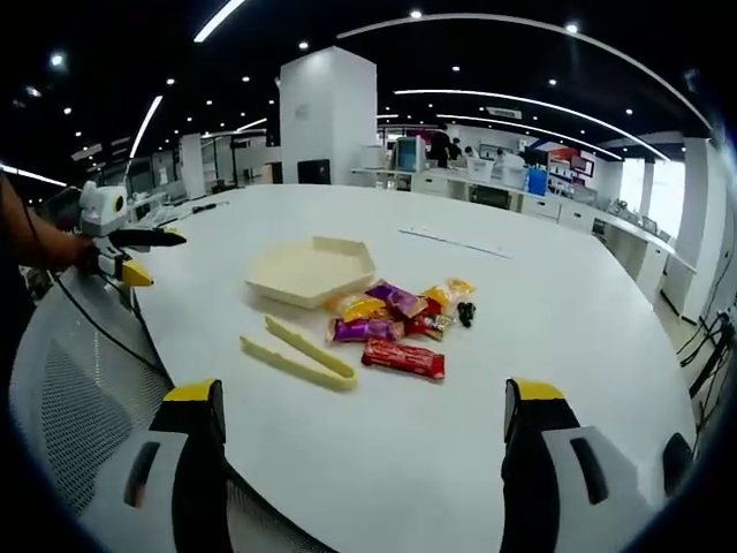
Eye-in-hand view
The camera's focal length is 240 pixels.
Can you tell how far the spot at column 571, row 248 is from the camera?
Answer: 0.56 metres
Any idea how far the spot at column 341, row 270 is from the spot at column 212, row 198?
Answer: 1.46 metres
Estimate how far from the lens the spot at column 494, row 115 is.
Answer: 4.66 metres
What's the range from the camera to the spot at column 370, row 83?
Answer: 2.82 metres
